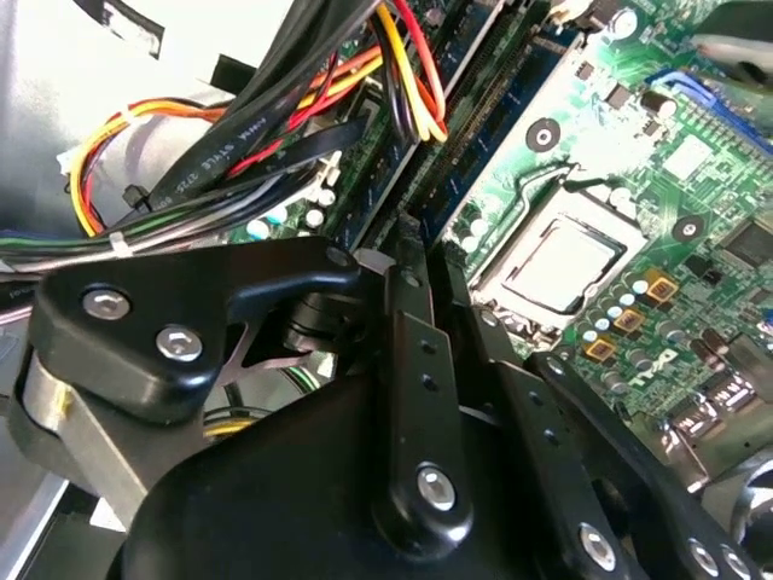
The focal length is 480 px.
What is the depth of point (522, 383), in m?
0.095
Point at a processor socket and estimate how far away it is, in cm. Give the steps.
Pixel: (573, 247)
Endpoints: (512, 312), (608, 207)
Apparent size = sqrt((608 - 512)**2 + (312 - 207)**2) = 142 px
Real size ~ 5.5 cm
Depth = focal length * real size / apparent size = 480 * 5.5 / 142 = 18.6 cm
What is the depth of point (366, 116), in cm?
13.1
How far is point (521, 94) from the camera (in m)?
0.138
